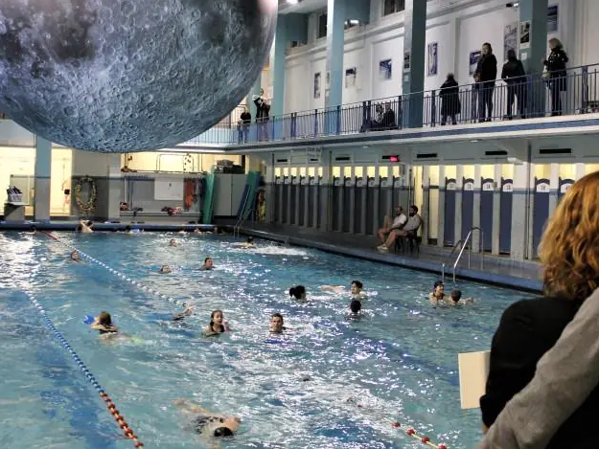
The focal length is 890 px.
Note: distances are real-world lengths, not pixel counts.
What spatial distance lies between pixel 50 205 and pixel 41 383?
3054 cm

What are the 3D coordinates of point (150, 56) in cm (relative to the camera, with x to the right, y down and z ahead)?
(-62, -70, 375)

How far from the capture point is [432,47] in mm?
29313

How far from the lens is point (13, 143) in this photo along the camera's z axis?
125ft

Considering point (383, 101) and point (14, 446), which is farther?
point (383, 101)

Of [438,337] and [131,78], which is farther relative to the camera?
[438,337]

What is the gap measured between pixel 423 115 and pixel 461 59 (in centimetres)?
262

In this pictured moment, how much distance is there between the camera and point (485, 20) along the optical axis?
86.2ft

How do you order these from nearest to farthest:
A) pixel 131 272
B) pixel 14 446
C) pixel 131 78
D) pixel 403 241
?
pixel 131 78 → pixel 14 446 → pixel 131 272 → pixel 403 241

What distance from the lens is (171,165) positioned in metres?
43.5

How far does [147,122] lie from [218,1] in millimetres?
659

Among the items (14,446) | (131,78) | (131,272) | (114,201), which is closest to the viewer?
(131,78)

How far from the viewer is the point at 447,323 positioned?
1500 centimetres

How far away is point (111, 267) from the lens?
881 inches

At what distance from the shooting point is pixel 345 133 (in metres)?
30.3

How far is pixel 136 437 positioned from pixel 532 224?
16082mm

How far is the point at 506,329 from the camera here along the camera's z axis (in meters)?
2.09

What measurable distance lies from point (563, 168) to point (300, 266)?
7222 mm

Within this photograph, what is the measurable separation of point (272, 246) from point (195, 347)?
17.1 m

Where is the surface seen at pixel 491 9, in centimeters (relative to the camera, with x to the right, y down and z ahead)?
(568, -639, 2587)

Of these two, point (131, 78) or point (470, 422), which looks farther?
point (470, 422)

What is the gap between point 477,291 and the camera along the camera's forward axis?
18.5m

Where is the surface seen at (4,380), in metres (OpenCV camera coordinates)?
(-3.50, 1.85, 10.80)
